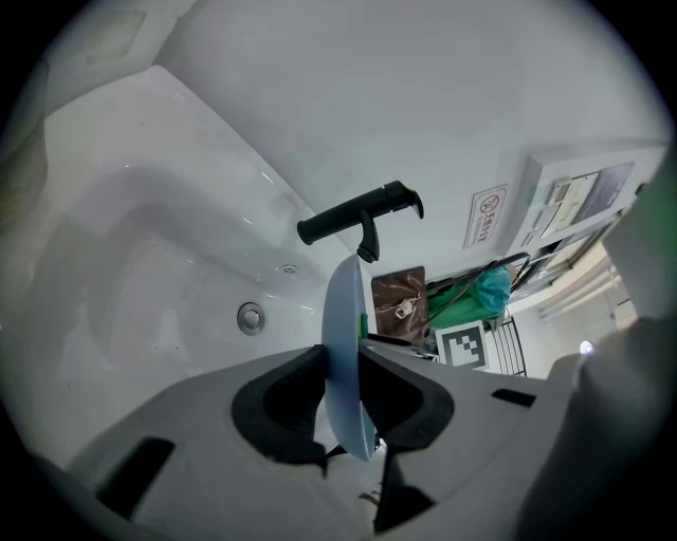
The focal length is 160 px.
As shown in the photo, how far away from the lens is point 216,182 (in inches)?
5.74

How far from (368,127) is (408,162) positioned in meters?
0.103

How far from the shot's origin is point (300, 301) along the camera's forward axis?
0.369m

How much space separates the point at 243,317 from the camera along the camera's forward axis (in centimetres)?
25.6

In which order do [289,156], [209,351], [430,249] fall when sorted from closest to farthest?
[209,351], [289,156], [430,249]

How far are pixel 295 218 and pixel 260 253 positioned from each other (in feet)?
0.284

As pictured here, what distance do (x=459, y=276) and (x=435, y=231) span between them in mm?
327

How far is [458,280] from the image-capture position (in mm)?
597

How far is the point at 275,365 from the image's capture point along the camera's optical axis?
72 millimetres

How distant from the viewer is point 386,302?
59.9 centimetres

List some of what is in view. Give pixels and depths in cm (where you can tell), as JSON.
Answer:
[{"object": "drain", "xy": [251, 316], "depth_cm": 27.0}, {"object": "plate", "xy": [346, 316]}]

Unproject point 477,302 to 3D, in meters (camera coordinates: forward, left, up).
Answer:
(0.633, -0.676, -0.161)

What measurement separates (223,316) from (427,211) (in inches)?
19.32

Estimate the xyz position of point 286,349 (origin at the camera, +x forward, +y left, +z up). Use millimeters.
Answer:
(315, 115, -172)

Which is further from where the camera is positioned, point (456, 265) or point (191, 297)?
point (456, 265)

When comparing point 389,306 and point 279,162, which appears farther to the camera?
point 389,306

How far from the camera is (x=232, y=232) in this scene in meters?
0.186

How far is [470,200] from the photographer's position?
32.5 centimetres
